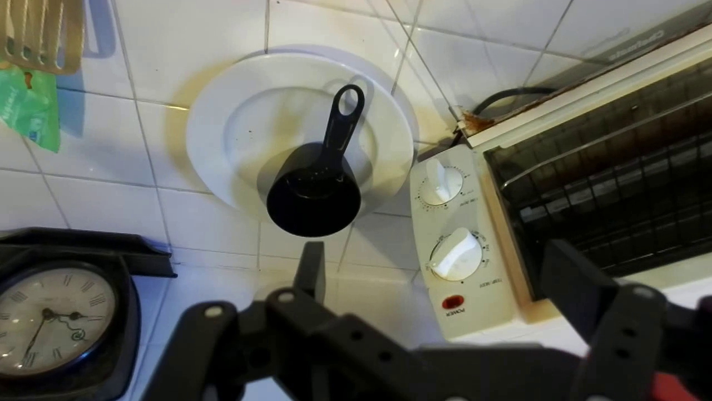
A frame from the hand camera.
measured depth of the surface at (572, 257) (cm) = 13.9
the surface at (265, 372) distance from viewpoint (cm) = 11.6
far object the surface at (115, 299) vs the surface at (315, 128) = surface at (115, 299)
measured depth of the surface at (124, 16) (cm) = 30.8
